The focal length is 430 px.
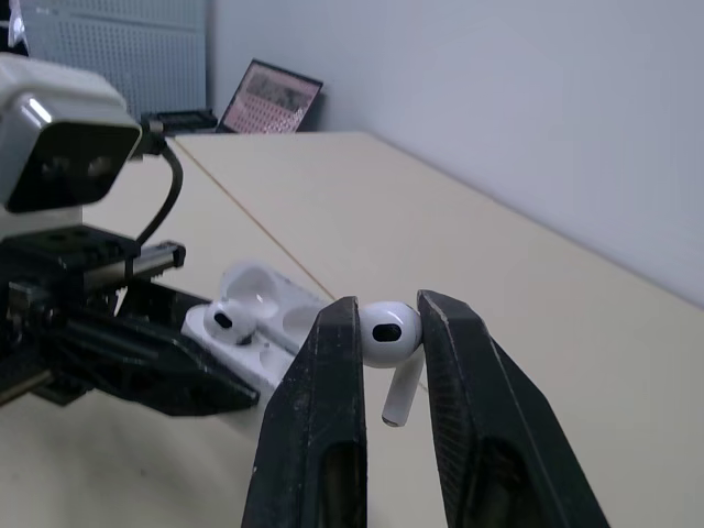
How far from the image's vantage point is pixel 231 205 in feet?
1.674

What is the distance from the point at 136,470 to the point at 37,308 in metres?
0.140

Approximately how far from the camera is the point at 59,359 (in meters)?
0.136

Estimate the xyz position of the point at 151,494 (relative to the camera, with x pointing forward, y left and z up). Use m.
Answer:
(0.217, 0.105, -0.119)

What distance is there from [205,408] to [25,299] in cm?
6.5

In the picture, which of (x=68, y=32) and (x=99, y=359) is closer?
(x=99, y=359)

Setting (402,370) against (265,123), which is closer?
(402,370)

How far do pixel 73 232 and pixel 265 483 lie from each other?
0.443ft

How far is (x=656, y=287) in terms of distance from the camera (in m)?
0.517

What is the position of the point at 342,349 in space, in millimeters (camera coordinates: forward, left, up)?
(73, 2, -14)

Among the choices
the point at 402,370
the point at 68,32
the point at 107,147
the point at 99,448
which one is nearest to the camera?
the point at 402,370

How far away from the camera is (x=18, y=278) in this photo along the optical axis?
131 mm

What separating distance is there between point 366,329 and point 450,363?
0.026 meters

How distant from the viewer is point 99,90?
0.446 feet

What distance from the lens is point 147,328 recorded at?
0.132 m

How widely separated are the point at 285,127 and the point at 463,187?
47.9 cm

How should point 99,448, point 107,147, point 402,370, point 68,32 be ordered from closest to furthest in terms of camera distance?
1. point 402,370
2. point 107,147
3. point 99,448
4. point 68,32

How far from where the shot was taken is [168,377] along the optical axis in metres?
0.122

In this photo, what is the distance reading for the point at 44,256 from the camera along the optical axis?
131mm

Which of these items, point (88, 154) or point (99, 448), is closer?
point (88, 154)

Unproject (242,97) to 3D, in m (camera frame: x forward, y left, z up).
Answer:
(1.068, 0.279, 0.424)

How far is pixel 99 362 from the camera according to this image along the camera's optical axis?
0.425ft
